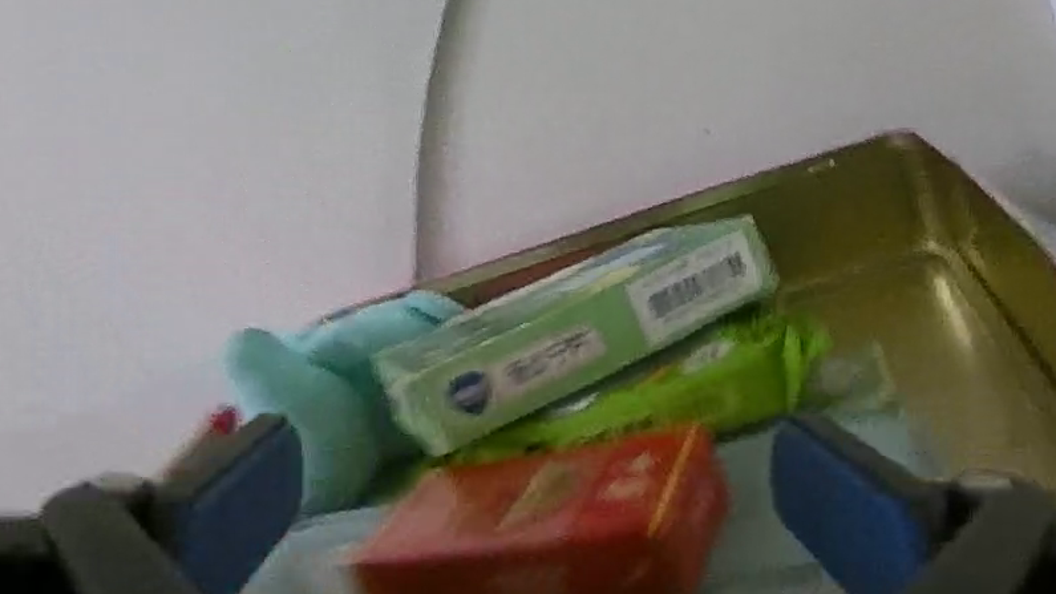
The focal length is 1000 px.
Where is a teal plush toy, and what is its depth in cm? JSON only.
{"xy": [314, 375], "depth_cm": 33.0}
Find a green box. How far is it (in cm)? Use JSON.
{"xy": [565, 332], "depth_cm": 29.1}
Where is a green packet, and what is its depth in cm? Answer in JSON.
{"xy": [735, 375], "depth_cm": 27.5}
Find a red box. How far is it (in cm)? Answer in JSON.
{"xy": [594, 530], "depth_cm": 21.0}
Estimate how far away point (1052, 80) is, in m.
0.478
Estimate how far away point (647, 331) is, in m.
0.299
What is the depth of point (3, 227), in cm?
49.7
